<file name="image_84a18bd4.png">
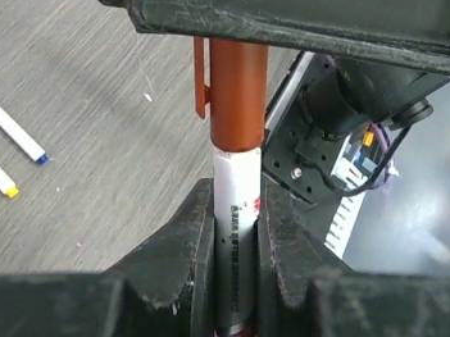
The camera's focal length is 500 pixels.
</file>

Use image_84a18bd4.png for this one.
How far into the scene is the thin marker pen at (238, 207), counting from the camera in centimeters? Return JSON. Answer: {"answer_cm": 10.8}
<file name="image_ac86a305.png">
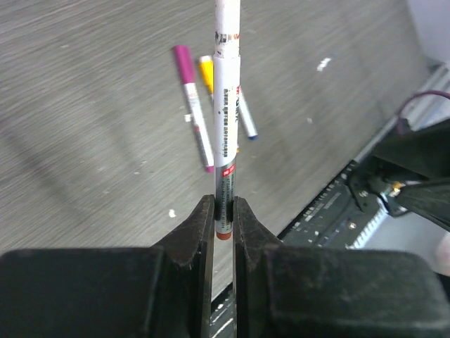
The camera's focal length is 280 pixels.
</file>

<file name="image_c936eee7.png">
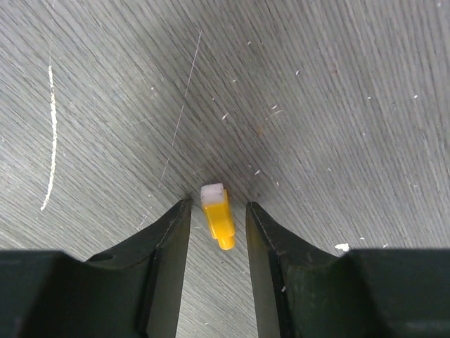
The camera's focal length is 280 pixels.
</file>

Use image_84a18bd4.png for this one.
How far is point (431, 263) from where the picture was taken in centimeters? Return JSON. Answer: {"answer_cm": 53.1}
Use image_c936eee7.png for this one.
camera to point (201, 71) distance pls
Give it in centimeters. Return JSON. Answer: {"answer_cm": 11.2}
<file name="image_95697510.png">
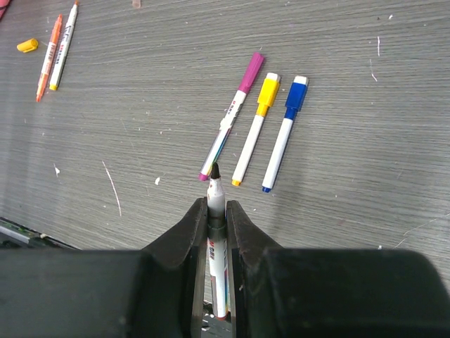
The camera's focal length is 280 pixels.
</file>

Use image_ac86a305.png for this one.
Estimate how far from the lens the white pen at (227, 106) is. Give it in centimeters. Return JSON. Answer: {"answer_cm": 10.7}
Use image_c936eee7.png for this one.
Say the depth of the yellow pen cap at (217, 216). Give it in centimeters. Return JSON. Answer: {"answer_cm": 14.0}
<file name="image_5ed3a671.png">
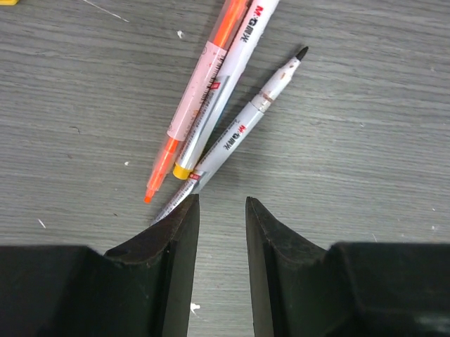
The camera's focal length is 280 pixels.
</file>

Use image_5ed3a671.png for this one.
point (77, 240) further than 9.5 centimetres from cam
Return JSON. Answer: {"answer": true}
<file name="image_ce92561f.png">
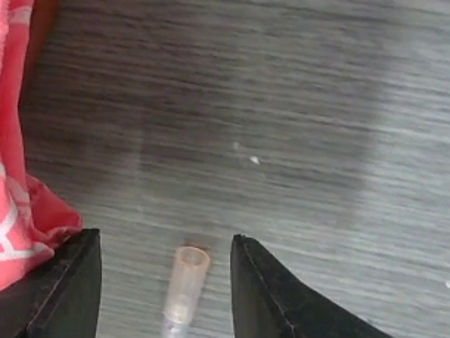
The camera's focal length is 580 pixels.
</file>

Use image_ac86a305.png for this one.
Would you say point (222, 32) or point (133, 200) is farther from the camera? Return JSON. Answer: {"answer": "point (133, 200)"}
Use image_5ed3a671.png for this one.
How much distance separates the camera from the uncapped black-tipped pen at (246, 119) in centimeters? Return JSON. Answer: {"answer_cm": 13.7}
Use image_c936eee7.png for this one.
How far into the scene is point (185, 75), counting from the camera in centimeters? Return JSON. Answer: {"answer_cm": 11.3}
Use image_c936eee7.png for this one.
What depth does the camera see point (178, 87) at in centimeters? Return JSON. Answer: {"answer_cm": 11.6}
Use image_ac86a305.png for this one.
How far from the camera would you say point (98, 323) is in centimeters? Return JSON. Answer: {"answer_cm": 3.0}
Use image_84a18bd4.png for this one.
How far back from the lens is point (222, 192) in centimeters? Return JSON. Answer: {"answer_cm": 10.8}
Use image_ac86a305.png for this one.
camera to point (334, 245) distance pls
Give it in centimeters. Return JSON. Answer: {"answer_cm": 42.0}
